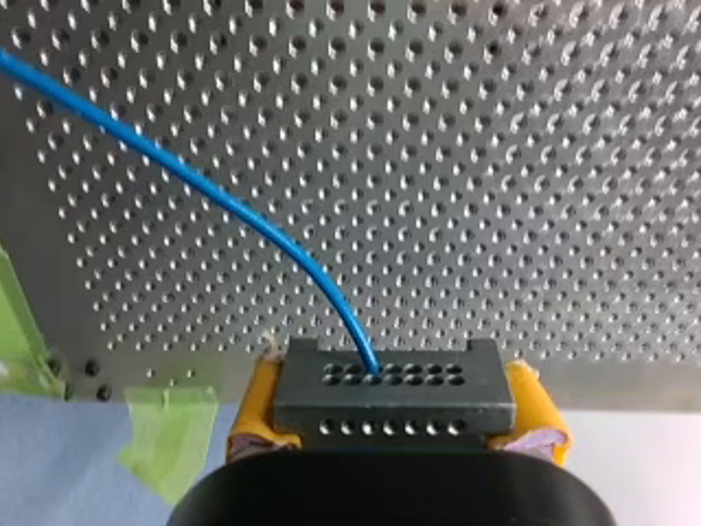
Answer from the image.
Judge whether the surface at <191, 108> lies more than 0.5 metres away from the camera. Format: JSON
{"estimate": false}

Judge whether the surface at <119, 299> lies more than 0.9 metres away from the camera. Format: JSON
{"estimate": false}

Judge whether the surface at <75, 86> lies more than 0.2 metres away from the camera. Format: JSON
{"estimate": true}

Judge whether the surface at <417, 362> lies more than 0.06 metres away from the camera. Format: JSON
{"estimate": true}

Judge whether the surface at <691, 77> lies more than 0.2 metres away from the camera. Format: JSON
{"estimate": true}

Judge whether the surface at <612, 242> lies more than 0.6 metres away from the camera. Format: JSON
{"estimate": false}

